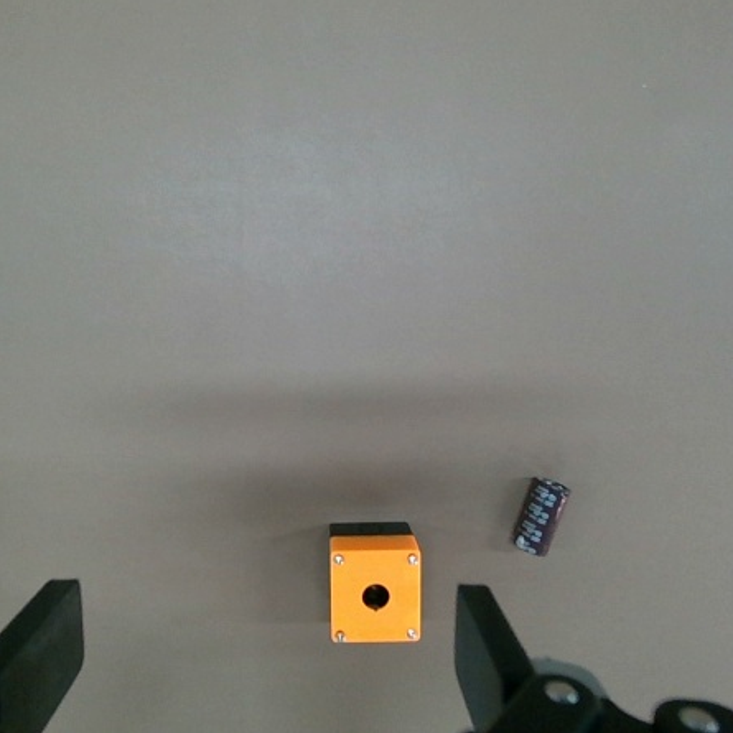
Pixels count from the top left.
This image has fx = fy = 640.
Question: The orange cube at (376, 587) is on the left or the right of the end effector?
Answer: I'm going with right.

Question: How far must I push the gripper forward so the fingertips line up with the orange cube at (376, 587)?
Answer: 35.0 cm.

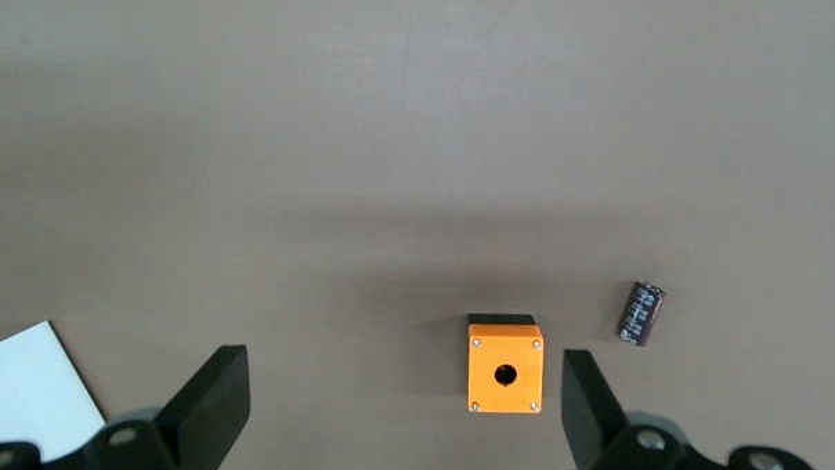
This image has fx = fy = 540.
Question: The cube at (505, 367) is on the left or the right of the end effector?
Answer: I'm going with right.

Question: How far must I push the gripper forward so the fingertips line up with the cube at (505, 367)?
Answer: 35.6 cm.

